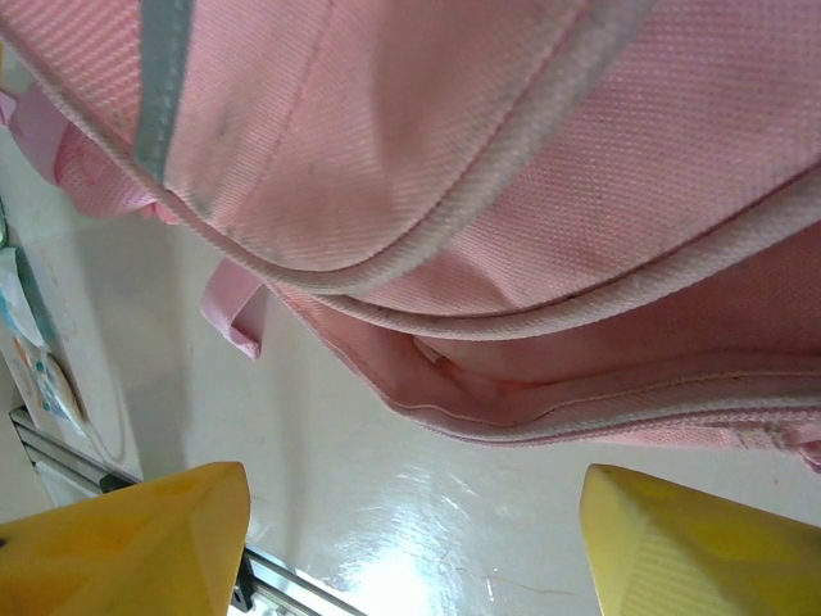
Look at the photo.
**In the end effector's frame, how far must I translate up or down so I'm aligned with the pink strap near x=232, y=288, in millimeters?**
down 27 millimeters

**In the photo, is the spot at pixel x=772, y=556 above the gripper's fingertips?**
no

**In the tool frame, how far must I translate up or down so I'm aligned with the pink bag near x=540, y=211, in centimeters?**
up 5 centimeters

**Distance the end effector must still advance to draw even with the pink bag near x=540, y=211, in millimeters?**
about 14 millimeters

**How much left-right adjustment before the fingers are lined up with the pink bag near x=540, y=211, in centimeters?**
right 2 centimeters

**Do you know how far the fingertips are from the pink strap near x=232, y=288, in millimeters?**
about 174 millimeters

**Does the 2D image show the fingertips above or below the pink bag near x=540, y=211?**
below

